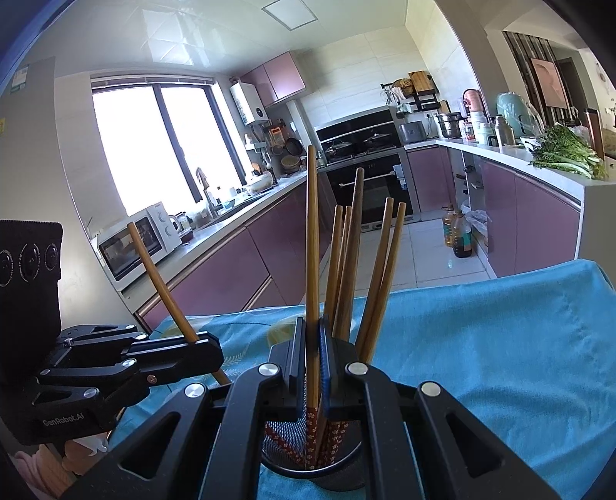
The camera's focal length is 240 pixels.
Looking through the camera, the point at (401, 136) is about 7 ft away.
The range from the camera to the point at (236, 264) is 4 ft.
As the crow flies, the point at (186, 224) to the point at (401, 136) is 7 ft.
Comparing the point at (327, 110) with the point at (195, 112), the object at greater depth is the point at (327, 110).
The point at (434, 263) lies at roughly 5 ft from the camera.
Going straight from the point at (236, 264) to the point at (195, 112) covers 6 ft.
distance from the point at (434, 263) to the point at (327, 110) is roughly 7 ft
